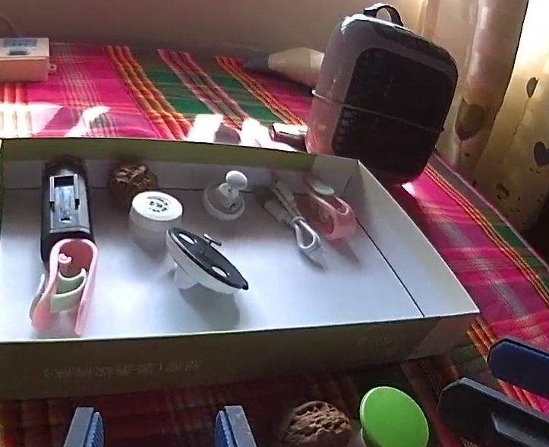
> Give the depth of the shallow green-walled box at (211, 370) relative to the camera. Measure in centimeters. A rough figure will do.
About 17 centimeters.
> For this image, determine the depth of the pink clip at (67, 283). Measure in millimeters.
About 183 millimeters.
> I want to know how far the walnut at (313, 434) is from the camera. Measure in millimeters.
About 156 millimeters.
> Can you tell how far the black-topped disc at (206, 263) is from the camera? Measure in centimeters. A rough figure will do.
About 21 centimeters.
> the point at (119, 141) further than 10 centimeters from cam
Yes.
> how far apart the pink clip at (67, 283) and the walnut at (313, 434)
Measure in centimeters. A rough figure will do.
About 12 centimeters.
